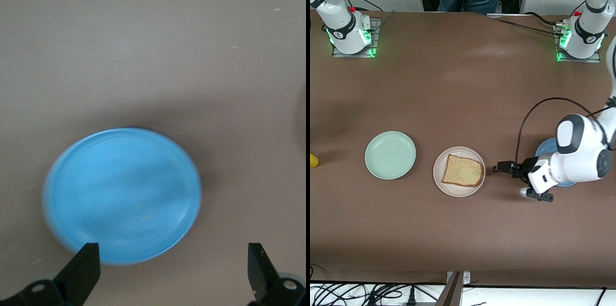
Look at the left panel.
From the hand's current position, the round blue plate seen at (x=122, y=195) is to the left.
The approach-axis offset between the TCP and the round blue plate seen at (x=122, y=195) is 7 in.
